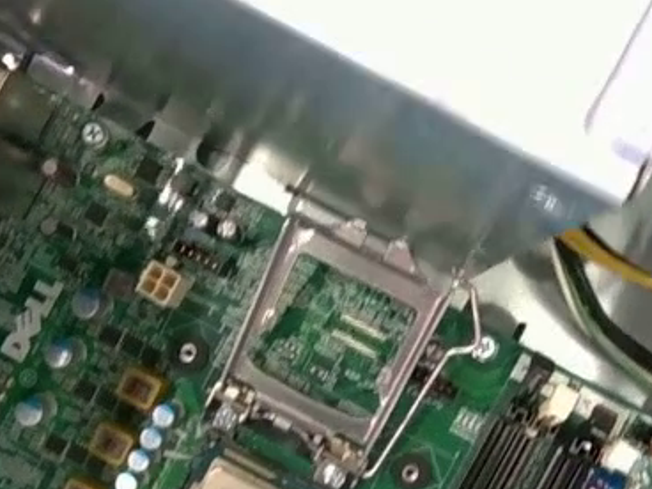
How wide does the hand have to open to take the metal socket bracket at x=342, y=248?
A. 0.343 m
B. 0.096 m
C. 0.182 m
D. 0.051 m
D
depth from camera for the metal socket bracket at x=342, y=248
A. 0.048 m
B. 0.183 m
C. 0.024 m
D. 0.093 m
B
